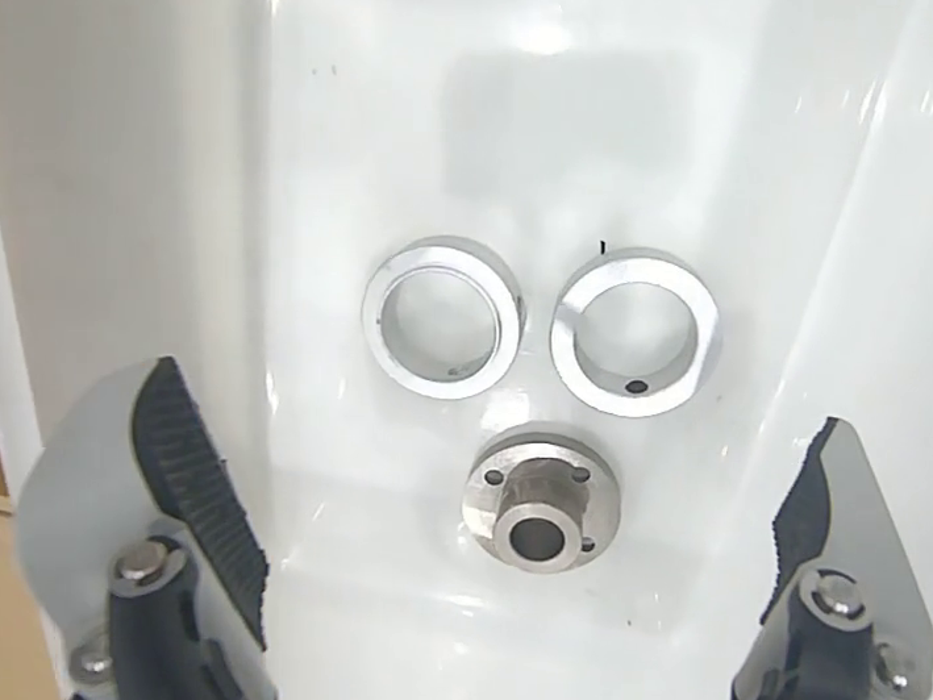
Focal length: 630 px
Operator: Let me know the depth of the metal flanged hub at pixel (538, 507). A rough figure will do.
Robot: approximately 0.20 metres
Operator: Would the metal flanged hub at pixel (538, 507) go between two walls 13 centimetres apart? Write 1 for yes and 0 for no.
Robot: 1
